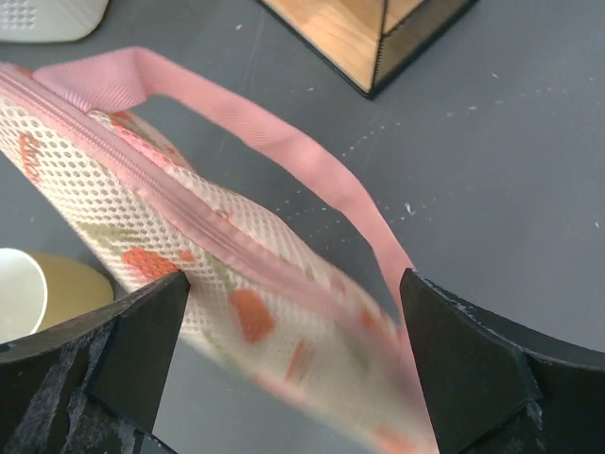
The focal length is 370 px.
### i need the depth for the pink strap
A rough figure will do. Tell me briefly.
139mm.

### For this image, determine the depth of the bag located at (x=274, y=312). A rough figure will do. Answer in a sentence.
It's about 146mm away.

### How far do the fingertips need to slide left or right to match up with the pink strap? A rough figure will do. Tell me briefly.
From here, 69mm to the left.

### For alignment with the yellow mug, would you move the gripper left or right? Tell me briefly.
Going by the photo, left.

